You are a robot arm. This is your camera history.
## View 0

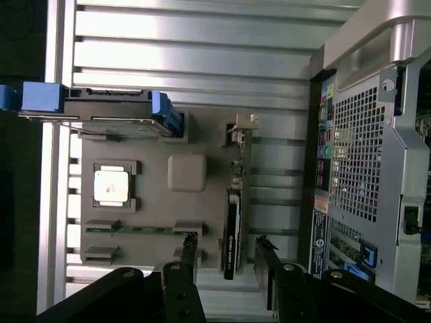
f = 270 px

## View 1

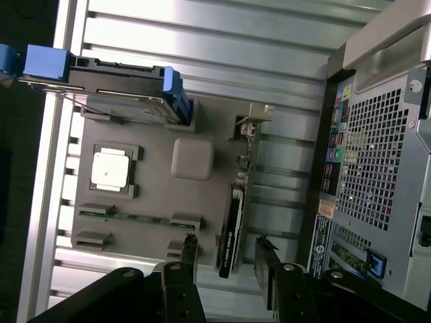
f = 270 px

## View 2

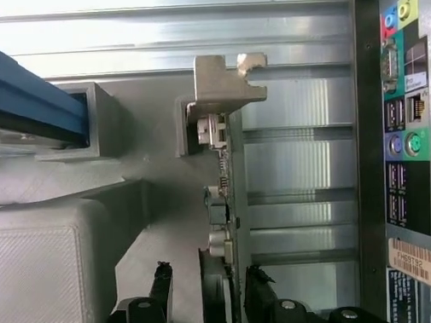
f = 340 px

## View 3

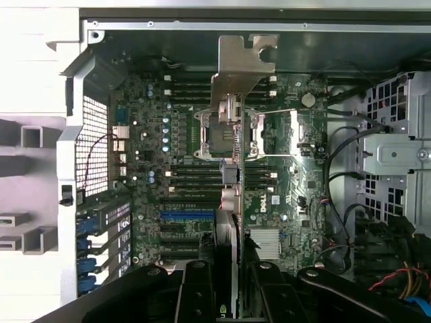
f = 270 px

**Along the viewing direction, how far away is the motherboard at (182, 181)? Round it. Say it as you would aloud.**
Thirty-eight centimetres

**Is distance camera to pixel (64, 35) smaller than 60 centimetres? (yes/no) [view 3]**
Yes

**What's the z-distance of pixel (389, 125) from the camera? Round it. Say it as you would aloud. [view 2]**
Twenty centimetres

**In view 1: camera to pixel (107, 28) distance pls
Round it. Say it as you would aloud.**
Thirty-three centimetres

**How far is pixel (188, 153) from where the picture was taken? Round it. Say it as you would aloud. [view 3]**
Thirty-nine centimetres

